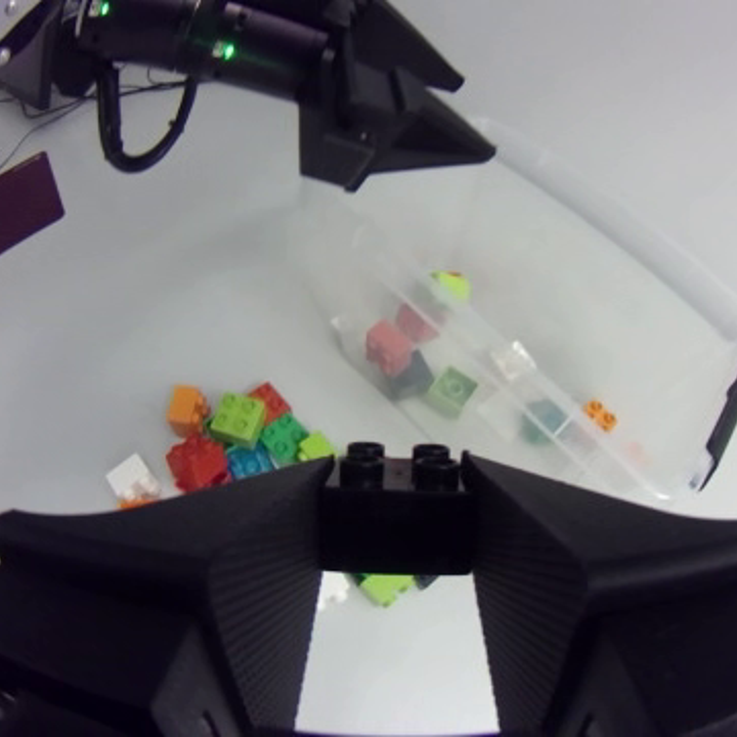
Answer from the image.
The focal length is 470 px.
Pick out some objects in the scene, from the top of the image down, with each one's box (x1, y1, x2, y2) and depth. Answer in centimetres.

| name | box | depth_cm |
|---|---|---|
| red toy brick | [395, 303, 438, 344] | 27.6 |
| red toy brick | [366, 319, 414, 377] | 32.3 |
| blue toy brick | [387, 350, 434, 399] | 31.5 |
| green toy brick | [424, 366, 477, 418] | 28.3 |
| orange toy brick | [166, 385, 209, 438] | 31.8 |
| green toy brick | [209, 393, 266, 448] | 30.7 |
| blue toy brick | [522, 399, 567, 444] | 19.9 |
| green toy brick | [260, 414, 309, 467] | 33.1 |
| green toy brick | [297, 432, 336, 461] | 31.9 |
| red toy brick | [166, 436, 229, 493] | 28.0 |
| blue toy brick | [227, 448, 274, 479] | 31.4 |
| green toy brick | [358, 573, 414, 608] | 26.6 |

